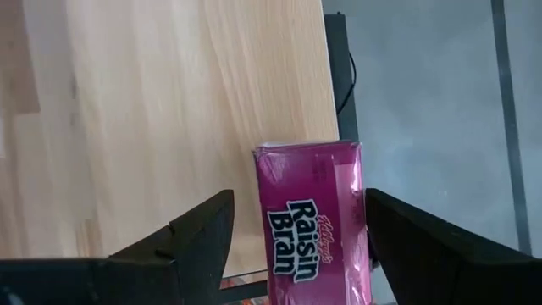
Looking through the camera, the magenta cereal box seen at (x=313, y=221) is about 10.1 centimetres away.
Looking through the camera, the spot at pixel (x=444, y=266) is about 6.3 centimetres away.
Looking through the camera, the spot at pixel (x=451, y=104) is about 134.2 centimetres away.
Looking through the camera, the spot at pixel (x=158, y=88) is about 21.2 centimetres away.
Looking through the camera, the spot at pixel (x=35, y=126) is about 33.0 centimetres away.
